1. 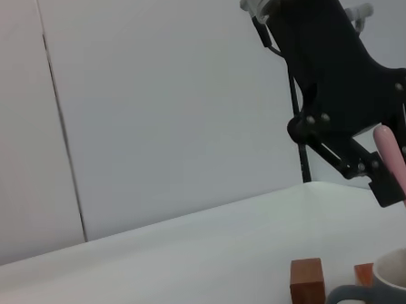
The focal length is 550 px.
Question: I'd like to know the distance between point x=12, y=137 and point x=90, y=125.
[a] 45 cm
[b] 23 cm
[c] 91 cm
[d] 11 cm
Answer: d

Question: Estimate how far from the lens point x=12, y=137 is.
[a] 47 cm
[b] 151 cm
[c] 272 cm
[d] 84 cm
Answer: d

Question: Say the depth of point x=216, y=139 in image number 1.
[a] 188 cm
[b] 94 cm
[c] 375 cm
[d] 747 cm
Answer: b

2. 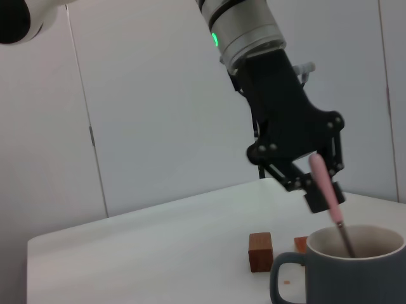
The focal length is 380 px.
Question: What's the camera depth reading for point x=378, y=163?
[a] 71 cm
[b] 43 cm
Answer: a

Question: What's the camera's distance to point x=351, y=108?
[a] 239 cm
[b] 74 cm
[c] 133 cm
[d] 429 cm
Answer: b

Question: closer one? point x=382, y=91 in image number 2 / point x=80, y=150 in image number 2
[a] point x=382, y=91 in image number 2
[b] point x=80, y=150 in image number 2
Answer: a

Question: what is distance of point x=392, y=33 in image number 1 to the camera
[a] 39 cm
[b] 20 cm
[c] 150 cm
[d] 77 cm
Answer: d

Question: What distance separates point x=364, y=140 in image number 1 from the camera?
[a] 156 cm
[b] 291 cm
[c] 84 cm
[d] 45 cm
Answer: c

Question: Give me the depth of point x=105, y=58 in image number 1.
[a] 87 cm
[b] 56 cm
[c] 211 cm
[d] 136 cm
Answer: a

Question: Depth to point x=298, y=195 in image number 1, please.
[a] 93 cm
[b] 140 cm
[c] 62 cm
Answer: a

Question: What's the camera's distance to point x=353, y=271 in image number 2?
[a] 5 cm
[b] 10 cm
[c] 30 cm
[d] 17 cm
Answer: c

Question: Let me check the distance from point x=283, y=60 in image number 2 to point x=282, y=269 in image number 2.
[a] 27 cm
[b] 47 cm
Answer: a

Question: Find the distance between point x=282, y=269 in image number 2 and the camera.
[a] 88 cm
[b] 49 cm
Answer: b

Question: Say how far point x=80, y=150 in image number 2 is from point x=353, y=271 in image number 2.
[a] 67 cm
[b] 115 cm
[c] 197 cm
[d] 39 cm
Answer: a

